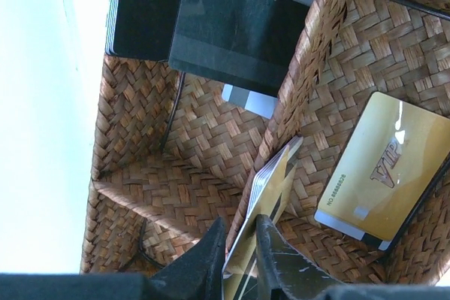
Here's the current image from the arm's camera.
Looking at the picture, what's the actual width of the gold card seen at 404,138? Use m.
=> Approx. 0.055 m.
how far is the gold card seen at 404,138 from the brown woven tray seen at 376,45 in real life
Use m.
=> Approx. 0.058 m.
Length of the gold card seen at 404,138? Use m.
=> Approx. 0.096 m.
